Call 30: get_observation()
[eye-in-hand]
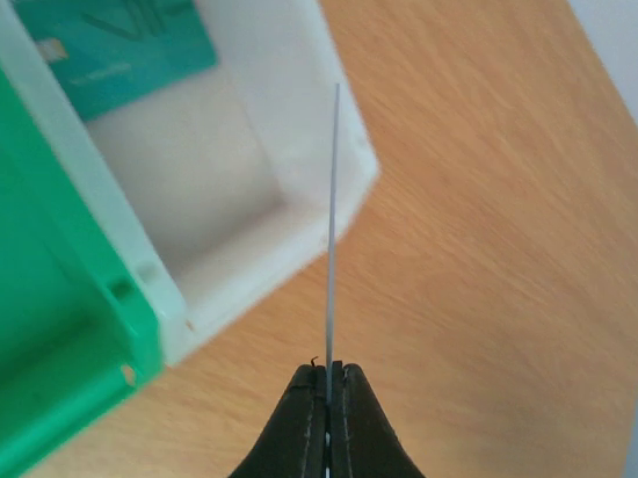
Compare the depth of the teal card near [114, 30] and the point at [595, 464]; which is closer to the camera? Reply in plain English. Of the teal card near [114, 30] and the point at [595, 464], the camera is closer to the teal card near [114, 30].
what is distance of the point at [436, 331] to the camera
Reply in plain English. The point at [436, 331] sits 37.7 cm from the camera.
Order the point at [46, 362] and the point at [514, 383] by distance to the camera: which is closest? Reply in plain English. The nearer to the camera, of the point at [46, 362] and the point at [514, 383], is the point at [46, 362].
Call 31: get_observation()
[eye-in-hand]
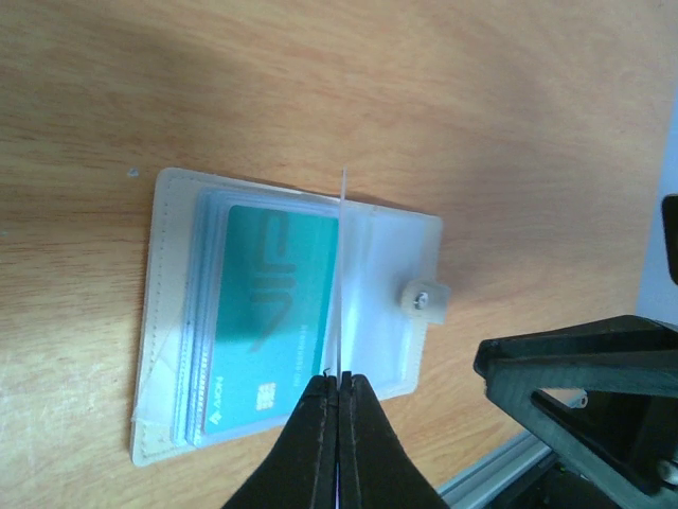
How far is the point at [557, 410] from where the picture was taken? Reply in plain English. From the lens, the point at [557, 410] is about 16.3 cm away.
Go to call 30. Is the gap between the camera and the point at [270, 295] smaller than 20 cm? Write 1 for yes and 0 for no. 0
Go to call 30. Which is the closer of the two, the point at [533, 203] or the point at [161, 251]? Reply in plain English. Weighing the point at [533, 203] against the point at [161, 251] for camera distance, the nearer is the point at [161, 251].
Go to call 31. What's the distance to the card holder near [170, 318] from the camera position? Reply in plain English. The distance between the camera and the card holder near [170, 318] comes out to 14.2 cm.
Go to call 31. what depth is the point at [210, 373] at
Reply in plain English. The point at [210, 373] appears at a camera distance of 15.1 cm.
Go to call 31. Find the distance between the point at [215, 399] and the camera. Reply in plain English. Relative to the camera, the point at [215, 399] sits at a depth of 15.3 cm.
